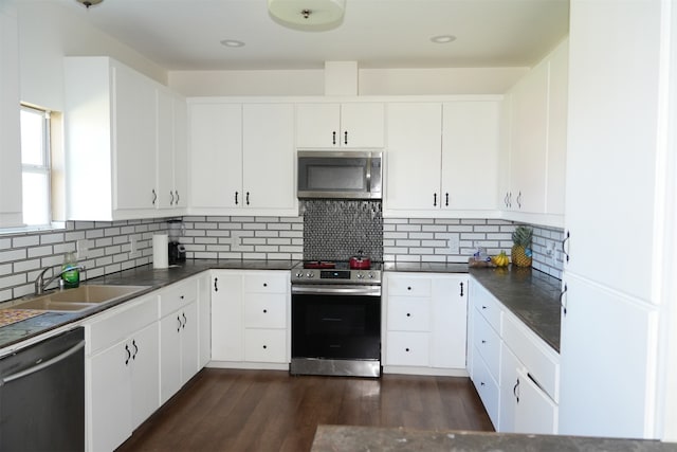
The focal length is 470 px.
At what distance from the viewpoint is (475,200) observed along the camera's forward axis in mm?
3967

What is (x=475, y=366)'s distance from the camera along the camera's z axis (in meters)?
3.50

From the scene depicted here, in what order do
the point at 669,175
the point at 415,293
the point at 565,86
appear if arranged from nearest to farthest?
the point at 669,175 < the point at 565,86 < the point at 415,293

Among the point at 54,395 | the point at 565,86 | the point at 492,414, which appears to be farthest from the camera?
the point at 492,414

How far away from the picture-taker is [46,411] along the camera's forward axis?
1965 mm

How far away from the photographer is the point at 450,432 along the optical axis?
3.64ft

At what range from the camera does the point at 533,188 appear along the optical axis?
9.77ft

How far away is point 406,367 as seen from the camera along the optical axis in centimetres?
391

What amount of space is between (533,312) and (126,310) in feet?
7.25

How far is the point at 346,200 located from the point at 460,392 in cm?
186

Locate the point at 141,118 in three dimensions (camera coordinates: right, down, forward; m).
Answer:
(-1.39, -0.76, 3.29)

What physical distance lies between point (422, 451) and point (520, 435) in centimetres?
26

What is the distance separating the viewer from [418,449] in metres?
1.03

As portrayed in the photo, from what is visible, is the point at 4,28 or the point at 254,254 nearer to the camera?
the point at 4,28

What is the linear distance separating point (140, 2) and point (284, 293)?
7.62ft

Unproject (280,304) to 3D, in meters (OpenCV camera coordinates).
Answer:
(-0.48, 0.65, 3.91)

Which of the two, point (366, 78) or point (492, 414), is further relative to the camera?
point (366, 78)

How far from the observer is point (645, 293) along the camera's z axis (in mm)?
1198

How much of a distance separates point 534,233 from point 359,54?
210 centimetres

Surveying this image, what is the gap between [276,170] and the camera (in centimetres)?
406

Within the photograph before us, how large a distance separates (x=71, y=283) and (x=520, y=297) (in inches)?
107

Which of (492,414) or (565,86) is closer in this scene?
(565,86)

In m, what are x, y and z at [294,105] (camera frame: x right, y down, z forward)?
(-0.38, -1.03, 4.01)
